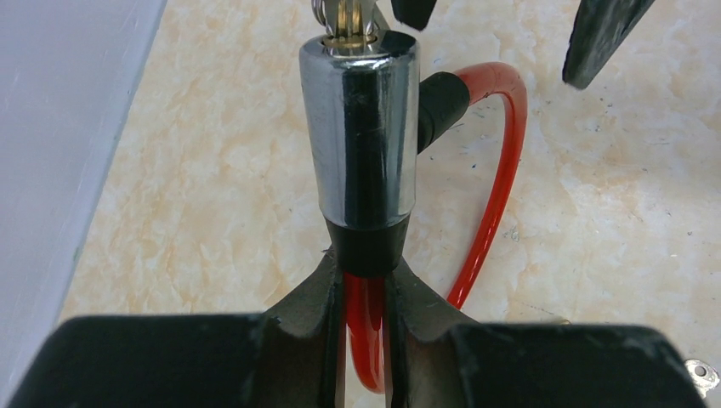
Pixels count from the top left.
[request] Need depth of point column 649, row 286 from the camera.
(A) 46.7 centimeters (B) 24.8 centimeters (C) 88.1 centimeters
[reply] (B)
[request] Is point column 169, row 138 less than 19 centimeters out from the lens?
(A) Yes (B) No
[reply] (B)
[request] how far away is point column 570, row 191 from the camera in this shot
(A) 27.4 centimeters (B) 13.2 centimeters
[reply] (A)
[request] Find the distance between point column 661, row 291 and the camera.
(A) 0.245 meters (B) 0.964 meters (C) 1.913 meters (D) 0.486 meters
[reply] (A)
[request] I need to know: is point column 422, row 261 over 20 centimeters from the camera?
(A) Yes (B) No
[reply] (A)
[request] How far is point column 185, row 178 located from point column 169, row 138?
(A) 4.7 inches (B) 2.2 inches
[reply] (B)
